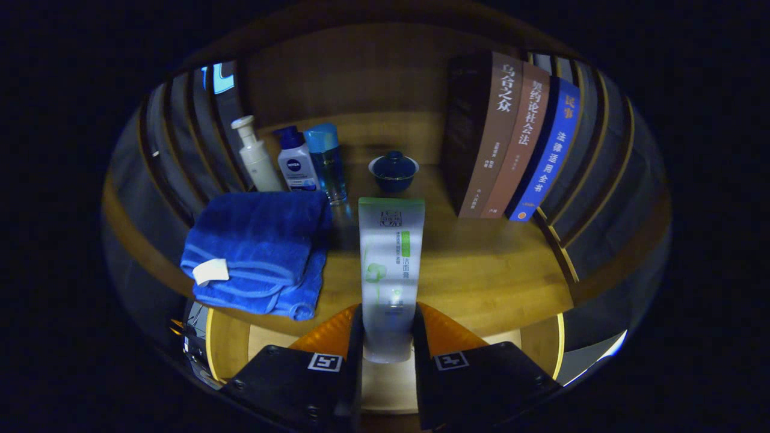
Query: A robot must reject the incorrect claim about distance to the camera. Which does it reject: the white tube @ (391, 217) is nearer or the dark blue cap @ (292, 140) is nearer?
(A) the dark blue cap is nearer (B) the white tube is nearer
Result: (A)
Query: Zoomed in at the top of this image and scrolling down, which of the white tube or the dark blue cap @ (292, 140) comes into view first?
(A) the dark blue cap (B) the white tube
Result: (A)
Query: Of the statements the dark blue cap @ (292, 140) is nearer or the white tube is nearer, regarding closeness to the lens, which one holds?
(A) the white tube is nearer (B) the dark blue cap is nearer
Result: (A)
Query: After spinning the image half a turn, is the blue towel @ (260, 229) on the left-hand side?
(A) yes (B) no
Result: (B)
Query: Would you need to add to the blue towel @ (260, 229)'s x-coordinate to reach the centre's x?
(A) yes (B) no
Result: (A)
